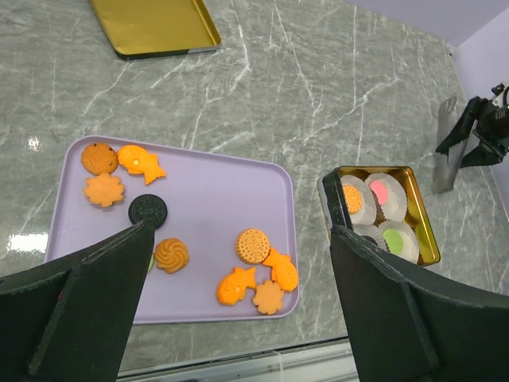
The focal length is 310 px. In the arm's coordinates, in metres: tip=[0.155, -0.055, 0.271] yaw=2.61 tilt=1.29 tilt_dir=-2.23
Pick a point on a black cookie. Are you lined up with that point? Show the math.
Black cookie: pixel (147, 206)
Spot straight below the gripper: (159, 281)
Error right in the picture ≈ -0.026 m
Error up in the picture ≈ 0.086 m
Picture right, in the arm's axes = (cos(yaw), sin(yaw)) = (cos(2.61), sin(2.61)) = (-0.862, 0.507)
Picture up, in the arm's axes = (-sin(yaw), cos(yaw)) = (-0.507, -0.862)
Move = error right * picture right + error up * picture up = -0.026 * (-0.862, 0.507) + 0.086 * (-0.507, -0.862) = (-0.021, -0.087) m
Goal = tip + move = (0.155, -0.055) + (-0.021, -0.087) = (0.134, -0.142) m
Length of the move = sqrt((-0.021)^2 + (-0.087)^2) = 0.089 m
Lined up (within 0.02 m)? 0.089 >= 0.02, so no
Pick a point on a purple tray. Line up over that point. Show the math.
Purple tray: pixel (216, 195)
Spot straight below the gripper: (159, 281)
Error right in the picture ≈ 0.064 m
Error up in the picture ≈ 0.120 m
Picture right, in the arm's axes = (cos(yaw), sin(yaw)) = (cos(2.61), sin(2.61)) = (-0.862, 0.507)
Picture up, in the arm's axes = (-sin(yaw), cos(yaw)) = (-0.507, -0.862)
Move = error right * picture right + error up * picture up = 0.064 * (-0.862, 0.507) + 0.120 * (-0.507, -0.862) = (-0.116, -0.071) m
Goal = tip + move = (0.155, -0.055) + (-0.116, -0.071) = (0.039, -0.126) m
Length of the move = sqrt((-0.116)^2 + (-0.071)^2) = 0.136 m
Lined up to begin with (within 0.02 m)? 0.136 >= 0.02, so no
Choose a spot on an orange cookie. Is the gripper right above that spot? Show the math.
Orange cookie: pixel (99, 159)
Spot straight below the gripper: (159, 281)
Error right in the picture ≈ -0.090 m
Error up in the picture ≈ 0.139 m
Picture right, in the arm's axes = (cos(yaw), sin(yaw)) = (cos(2.61), sin(2.61)) = (-0.862, 0.507)
Picture up, in the arm's axes = (-sin(yaw), cos(yaw)) = (-0.507, -0.862)
Move = error right * picture right + error up * picture up = -0.090 * (-0.862, 0.507) + 0.139 * (-0.507, -0.862) = (0.007, -0.165) m
Goal = tip + move = (0.155, -0.055) + (0.007, -0.165) = (0.162, -0.220) m
Length of the move = sqrt(0.007^2 + (-0.165)^2) = 0.165 m
Lined up (within 0.02 m)? 0.165 >= 0.02, so no
